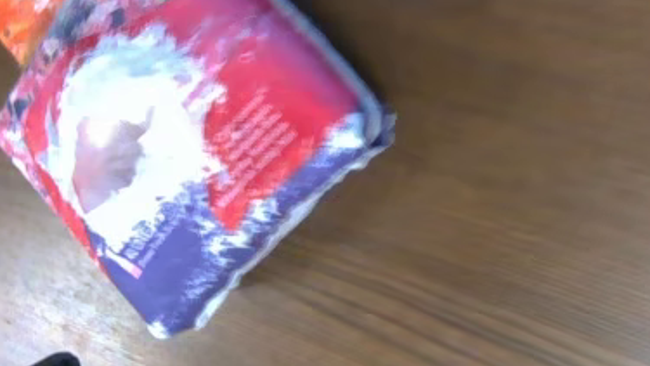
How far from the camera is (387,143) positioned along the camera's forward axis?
0.234 meters

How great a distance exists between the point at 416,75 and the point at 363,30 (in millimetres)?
30

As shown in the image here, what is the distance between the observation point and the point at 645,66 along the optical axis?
197 mm

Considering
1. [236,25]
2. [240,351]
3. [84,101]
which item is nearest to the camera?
[236,25]

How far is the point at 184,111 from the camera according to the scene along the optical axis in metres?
0.201

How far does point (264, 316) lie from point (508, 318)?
0.387ft

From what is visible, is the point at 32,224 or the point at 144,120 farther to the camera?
the point at 32,224

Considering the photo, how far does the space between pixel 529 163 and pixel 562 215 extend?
2.5cm

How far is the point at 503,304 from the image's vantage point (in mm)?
234

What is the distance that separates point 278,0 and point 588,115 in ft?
0.412

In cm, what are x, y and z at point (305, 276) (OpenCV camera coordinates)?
(-0.9, 4.4, 26.8)

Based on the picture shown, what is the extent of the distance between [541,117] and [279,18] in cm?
10.7

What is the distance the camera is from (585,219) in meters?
0.215

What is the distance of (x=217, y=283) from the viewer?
8.95 inches

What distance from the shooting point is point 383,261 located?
0.825 ft

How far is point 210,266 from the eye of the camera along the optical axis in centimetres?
22.0

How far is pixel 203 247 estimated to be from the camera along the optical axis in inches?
8.51

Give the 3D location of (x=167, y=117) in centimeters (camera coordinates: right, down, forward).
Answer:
(-5.6, -2.3, 20.4)

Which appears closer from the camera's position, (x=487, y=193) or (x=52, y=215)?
(x=487, y=193)

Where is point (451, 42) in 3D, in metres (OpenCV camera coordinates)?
(0.051, -0.056, 0.222)

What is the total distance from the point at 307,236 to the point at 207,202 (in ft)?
0.225

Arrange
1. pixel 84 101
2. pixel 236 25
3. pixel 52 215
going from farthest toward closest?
pixel 52 215, pixel 84 101, pixel 236 25

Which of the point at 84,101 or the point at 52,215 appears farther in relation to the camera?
the point at 52,215
